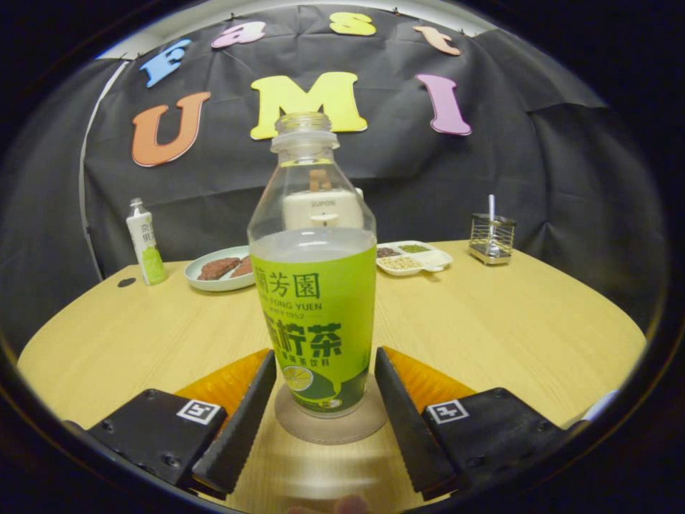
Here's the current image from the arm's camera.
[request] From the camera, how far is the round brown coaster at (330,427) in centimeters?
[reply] Approx. 10.6 centimetres.
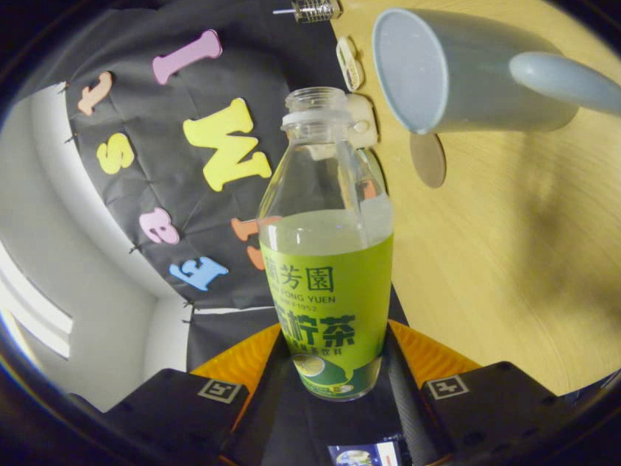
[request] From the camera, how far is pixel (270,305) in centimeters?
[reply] Approx. 132.3 centimetres.
